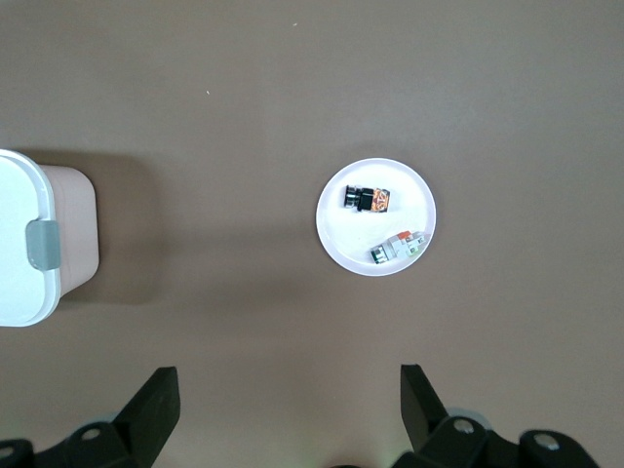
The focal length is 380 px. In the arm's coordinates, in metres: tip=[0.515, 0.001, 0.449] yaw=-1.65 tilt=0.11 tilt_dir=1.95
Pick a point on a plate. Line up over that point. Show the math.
Plate: at (349, 231)
Spot straight below the gripper: (330, 229)
Error right in the image ~ 0.028 m
Error up in the image ~ -0.004 m
Image right, in the arm's axes = (cos(yaw), sin(yaw)) = (cos(-1.65), sin(-1.65)) = (-0.079, -0.997)
Image up, in the arm's axes = (-sin(yaw), cos(yaw)) = (0.997, -0.079)
Move = error right * image right + error up * image up = 0.028 * (-0.079, -0.997) + (-0.004) * (0.997, -0.079) = (-0.006, -0.028) m
Target = tip + move = (0.515, 0.001) + (-0.006, -0.028) = (0.509, -0.027) m
Distance to move = sqrt((-0.006)**2 + (-0.028)**2) = 0.029 m
Already lined up (within 0.02 m)? 0.029 >= 0.02, so no
